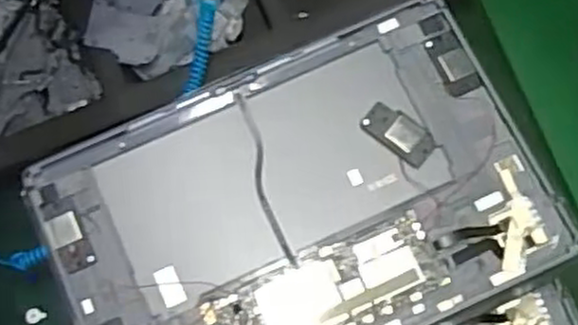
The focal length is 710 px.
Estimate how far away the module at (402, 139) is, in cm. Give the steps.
Edges: (368, 110), (429, 156)
True size ~ 4.2 cm
Size in pixels = sqrt((429 - 368)**2 + (156 - 110)**2) = 76 px
Distance from the camera = focal length * true size / size in pixels = 710 * 4.2 / 76 = 39.2 cm
